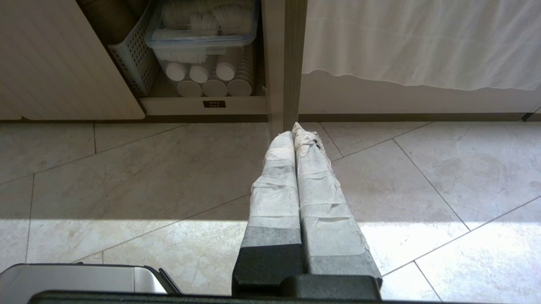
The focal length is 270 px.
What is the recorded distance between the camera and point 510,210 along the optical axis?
75.7 cm

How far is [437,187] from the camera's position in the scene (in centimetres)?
80.6

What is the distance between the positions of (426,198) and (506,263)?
23.2 cm

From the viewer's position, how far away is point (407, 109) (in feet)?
2.945

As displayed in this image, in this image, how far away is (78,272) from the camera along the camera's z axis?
0.434 meters

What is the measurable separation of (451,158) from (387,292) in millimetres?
486

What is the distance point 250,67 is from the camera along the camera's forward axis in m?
0.819

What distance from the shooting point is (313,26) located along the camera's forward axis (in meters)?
0.629

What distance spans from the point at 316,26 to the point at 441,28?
0.296 m

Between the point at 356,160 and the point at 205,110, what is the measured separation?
518 mm

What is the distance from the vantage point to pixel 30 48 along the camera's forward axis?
0.689 meters

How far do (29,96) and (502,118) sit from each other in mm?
1551

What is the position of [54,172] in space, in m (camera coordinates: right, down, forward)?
(-0.703, 0.056, 0.871)

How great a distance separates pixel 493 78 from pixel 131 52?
105.0cm

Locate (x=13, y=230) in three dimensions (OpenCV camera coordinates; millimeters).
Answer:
(-734, 216, 764)

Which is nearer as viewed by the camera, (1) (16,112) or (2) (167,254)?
(2) (167,254)

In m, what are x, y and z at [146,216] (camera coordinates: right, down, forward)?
(-0.361, 0.179, 0.778)

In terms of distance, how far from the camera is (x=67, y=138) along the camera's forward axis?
94.3cm

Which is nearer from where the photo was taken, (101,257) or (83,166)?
(101,257)

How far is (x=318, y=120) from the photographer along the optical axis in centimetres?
95.4

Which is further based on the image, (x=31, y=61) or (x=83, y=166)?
(x=83, y=166)
